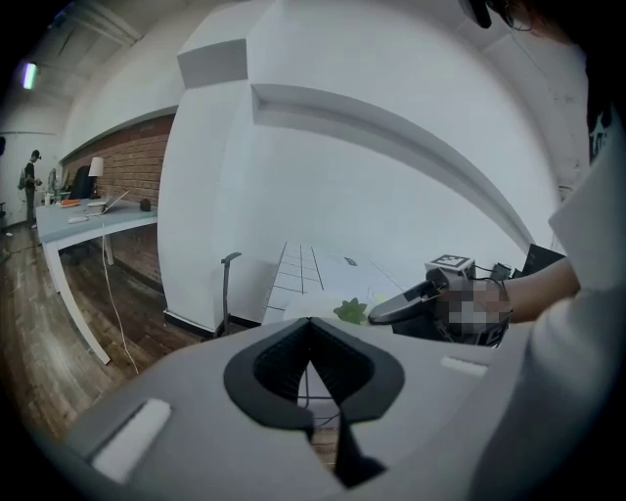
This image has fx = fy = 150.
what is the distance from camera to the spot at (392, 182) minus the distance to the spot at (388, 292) Approximately 0.230 metres.
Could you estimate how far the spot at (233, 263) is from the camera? Estimated at 0.785 metres.
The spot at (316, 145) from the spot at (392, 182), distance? Looks like 0.405 metres.
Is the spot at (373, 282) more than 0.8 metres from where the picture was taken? No
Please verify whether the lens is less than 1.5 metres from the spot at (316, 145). Yes
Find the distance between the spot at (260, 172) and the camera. Roughly 0.633 metres from the viewpoint.
